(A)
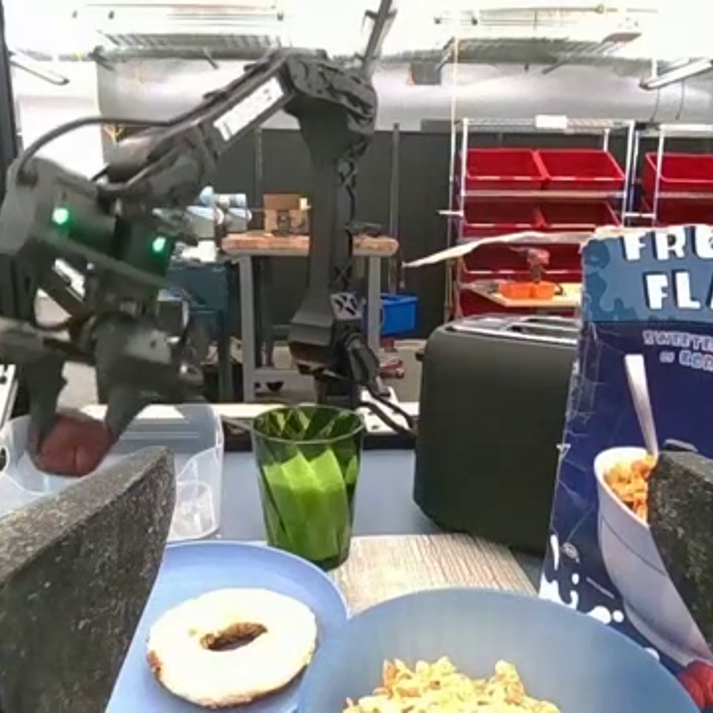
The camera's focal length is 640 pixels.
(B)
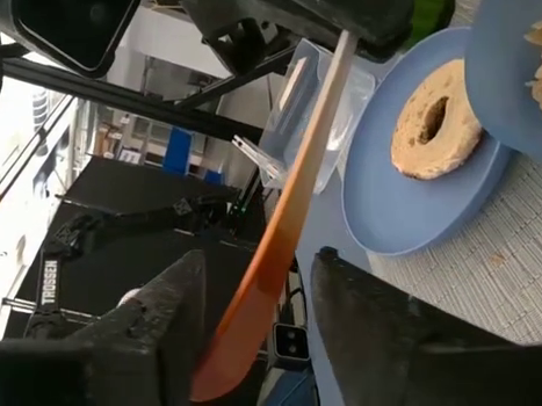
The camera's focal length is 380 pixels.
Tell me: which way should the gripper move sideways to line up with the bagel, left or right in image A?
Left
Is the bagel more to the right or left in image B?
Right
